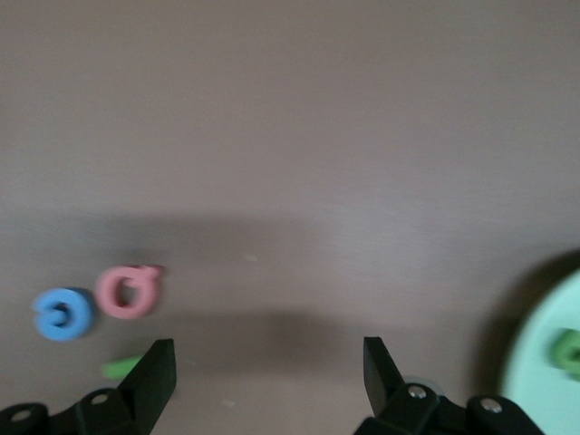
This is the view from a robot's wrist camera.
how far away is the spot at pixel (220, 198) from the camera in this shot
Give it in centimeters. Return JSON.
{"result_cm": 22.4}
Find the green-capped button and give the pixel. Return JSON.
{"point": null}
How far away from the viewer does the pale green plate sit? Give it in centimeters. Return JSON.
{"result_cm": 20.9}
